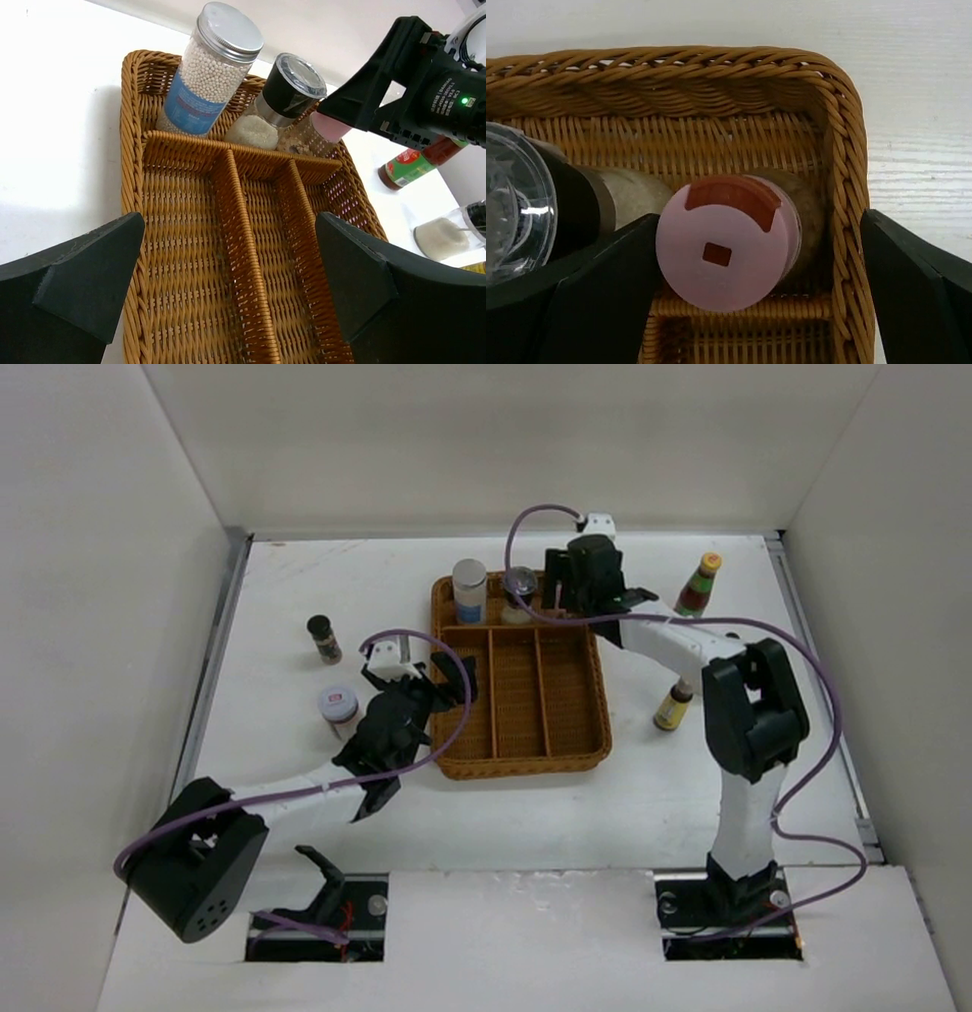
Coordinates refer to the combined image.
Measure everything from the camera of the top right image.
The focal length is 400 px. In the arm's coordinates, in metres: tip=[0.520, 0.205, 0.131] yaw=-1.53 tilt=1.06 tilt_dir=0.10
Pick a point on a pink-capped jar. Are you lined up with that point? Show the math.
Pink-capped jar: pixel (727, 242)
Going straight down, the gripper lands at: (760, 221)
Error right in the image ~ -0.010 m
Error up in the image ~ -0.008 m
Image right, in the arm's axes = (cos(yaw), sin(yaw)) = (cos(-1.53), sin(-1.53)) = (0.041, -0.999)
Image up, in the arm's axes = (-sin(yaw), cos(yaw)) = (0.999, 0.041)
Move = error right * image right + error up * image up = -0.010 * (0.041, -0.999) + (-0.008) * (0.999, 0.041) = (-0.008, 0.010) m
New position = tip + move = (0.520, 0.205) + (-0.008, 0.010) = (0.512, 0.215) m
Distance to move = sqrt((-0.008)**2 + 0.010**2) = 0.013 m
Lined up (within 0.02 m)? 0.013 < 0.02, so yes
